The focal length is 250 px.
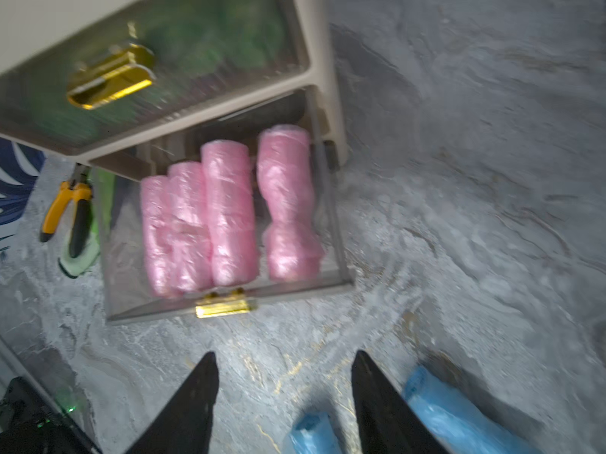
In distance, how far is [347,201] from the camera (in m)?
0.291

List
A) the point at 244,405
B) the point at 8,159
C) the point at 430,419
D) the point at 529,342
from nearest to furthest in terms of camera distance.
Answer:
the point at 430,419
the point at 529,342
the point at 244,405
the point at 8,159

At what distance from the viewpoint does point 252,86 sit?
0.147m

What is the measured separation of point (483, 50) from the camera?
0.278 metres

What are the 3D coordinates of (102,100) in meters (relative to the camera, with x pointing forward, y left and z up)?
(0.117, 0.098, 0.058)

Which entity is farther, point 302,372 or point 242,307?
point 302,372

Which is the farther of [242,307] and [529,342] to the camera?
[529,342]

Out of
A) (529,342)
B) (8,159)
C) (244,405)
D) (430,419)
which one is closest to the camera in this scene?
(430,419)

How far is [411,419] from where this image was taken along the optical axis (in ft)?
0.219

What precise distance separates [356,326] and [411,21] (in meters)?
0.328

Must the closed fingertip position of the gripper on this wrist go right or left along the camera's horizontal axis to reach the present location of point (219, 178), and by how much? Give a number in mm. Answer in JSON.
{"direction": "left", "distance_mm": 58}

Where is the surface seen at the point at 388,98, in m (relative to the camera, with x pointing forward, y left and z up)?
(0.294, -0.096, 0.137)

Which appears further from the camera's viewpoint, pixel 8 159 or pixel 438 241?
pixel 8 159

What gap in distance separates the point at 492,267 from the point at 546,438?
0.136 meters

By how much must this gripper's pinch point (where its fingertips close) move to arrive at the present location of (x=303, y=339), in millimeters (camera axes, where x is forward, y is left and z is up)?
(190, -5, -68)

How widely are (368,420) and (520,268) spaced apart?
24.5 cm

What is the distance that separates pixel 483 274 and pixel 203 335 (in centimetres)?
31.4

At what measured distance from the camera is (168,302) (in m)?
0.197

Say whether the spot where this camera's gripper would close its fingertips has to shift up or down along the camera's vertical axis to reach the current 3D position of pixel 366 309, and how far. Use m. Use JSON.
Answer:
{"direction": "down", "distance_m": 0.032}

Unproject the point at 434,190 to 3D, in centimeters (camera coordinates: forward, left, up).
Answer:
(27.2, -13.5, 3.6)

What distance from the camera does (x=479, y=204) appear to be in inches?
10.32

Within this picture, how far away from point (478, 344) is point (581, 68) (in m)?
0.263

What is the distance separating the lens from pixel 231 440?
29.2 centimetres

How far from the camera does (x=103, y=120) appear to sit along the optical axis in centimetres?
15.1

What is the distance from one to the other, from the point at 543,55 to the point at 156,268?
0.411m

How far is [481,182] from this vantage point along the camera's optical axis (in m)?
0.264

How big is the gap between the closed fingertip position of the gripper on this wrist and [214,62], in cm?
13.8
